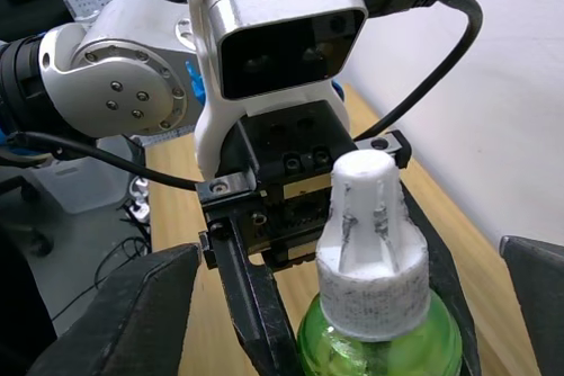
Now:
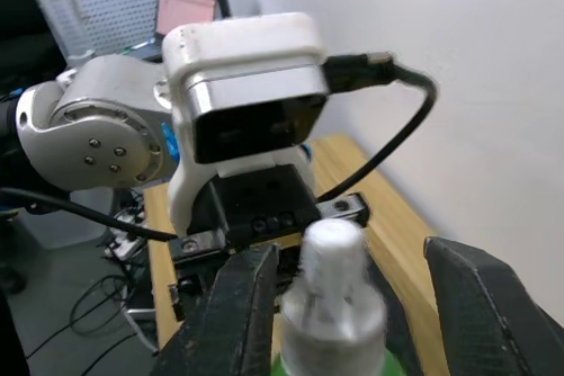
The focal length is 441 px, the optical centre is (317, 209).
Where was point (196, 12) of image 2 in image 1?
out of view
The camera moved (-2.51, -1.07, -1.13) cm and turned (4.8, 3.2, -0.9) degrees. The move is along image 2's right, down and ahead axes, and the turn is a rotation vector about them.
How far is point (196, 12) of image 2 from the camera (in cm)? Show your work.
Match in image 1: out of view, so can't triangulate
Estimated depth ≈ 90.0 cm
